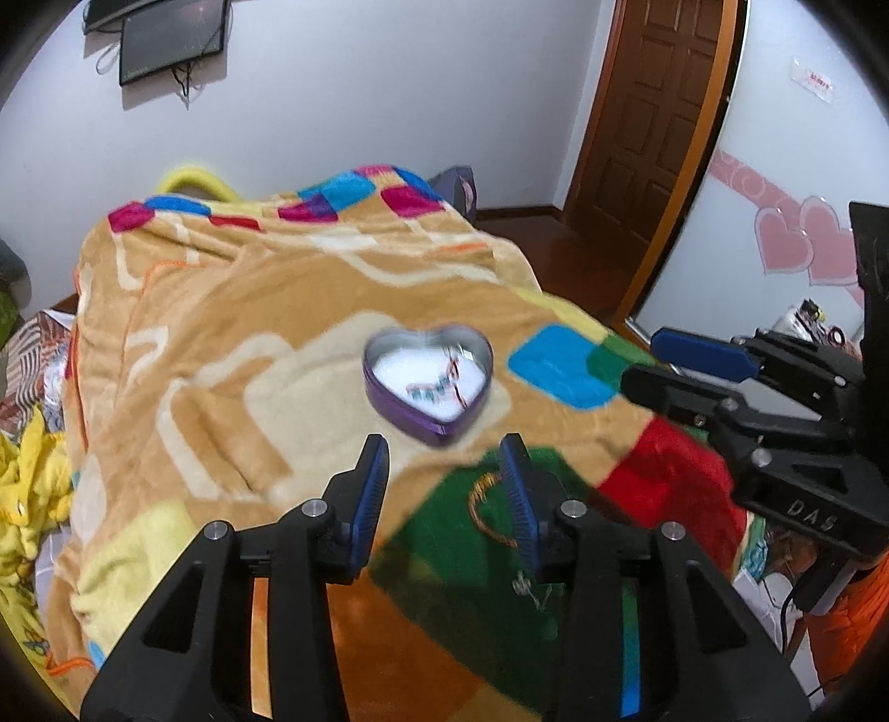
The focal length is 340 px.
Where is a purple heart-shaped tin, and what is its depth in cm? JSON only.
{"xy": [423, 429], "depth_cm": 22.7}
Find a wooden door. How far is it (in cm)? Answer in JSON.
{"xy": [656, 128], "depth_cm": 120.1}
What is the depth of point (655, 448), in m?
0.234
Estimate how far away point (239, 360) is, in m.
0.256
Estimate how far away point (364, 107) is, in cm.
106.3
